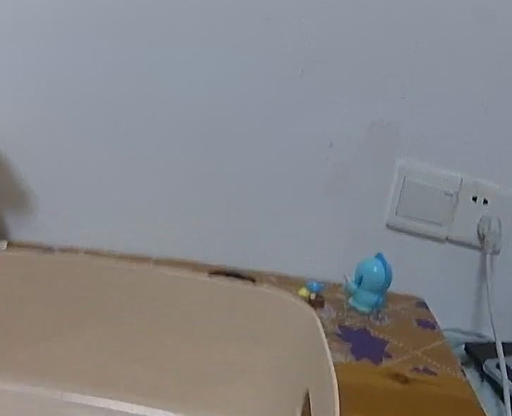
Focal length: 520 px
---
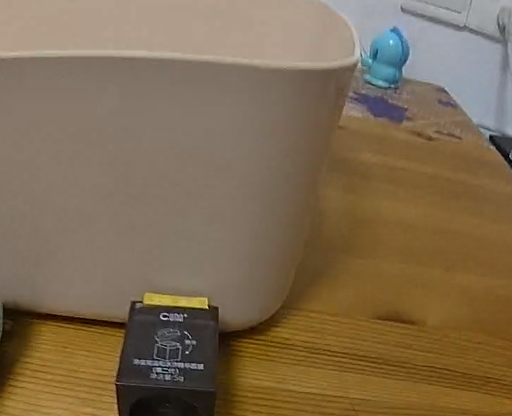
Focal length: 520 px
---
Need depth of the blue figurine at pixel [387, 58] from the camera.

0.57 metres.

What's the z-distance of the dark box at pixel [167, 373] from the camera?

0.16 metres.

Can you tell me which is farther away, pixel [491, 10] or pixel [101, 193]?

Pixel [491, 10].

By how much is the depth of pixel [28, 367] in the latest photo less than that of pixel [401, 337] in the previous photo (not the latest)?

0.38 metres.

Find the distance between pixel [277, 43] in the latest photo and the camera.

0.32 metres.

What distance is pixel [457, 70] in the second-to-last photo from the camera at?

0.62 metres.

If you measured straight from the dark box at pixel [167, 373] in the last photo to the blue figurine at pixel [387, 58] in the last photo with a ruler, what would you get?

0.50 metres.

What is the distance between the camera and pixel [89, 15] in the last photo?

0.33 metres.

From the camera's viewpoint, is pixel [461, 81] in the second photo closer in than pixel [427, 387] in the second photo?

No.

